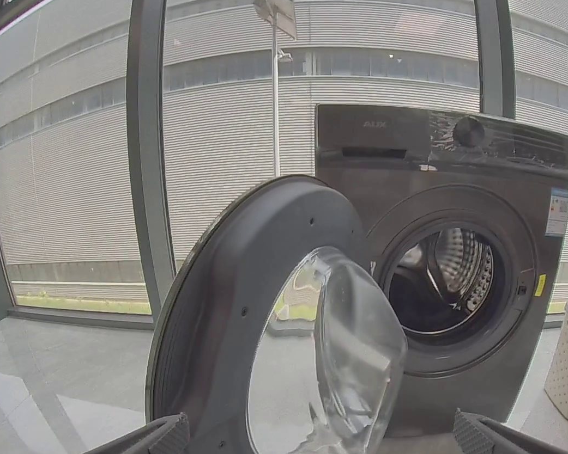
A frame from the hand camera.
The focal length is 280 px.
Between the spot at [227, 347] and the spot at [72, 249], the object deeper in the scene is the spot at [72, 249].
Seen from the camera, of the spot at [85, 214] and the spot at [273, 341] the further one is the spot at [85, 214].
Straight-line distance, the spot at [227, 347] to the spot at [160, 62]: 142 cm.
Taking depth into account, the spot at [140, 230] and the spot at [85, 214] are 50 cm apart.
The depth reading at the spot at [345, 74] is 112 cm.
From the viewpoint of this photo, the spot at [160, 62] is 120 cm away.
